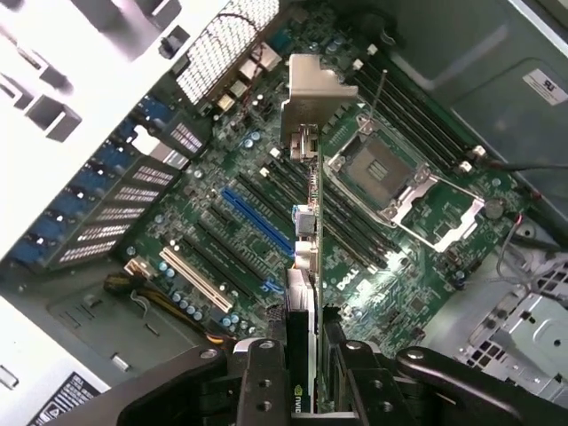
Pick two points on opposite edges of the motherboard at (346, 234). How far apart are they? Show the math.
Physical span ~ 29.2 cm
Edge pixels: (213, 126), (438, 309)
Apparent span = sqrt((438 - 213)**2 + (309 - 126)**2) = 290 px
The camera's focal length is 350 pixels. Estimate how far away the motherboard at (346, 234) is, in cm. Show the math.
Depth = focal length * physical span / apparent span = 350 * 29.2 / 290 = 35.2 cm
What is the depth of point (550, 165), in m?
0.284
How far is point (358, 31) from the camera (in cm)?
34.5
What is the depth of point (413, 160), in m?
0.349
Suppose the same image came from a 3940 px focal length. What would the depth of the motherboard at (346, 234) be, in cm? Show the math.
Depth = focal length * physical span / apparent span = 3940 * 29.2 / 290 = 396.7 cm
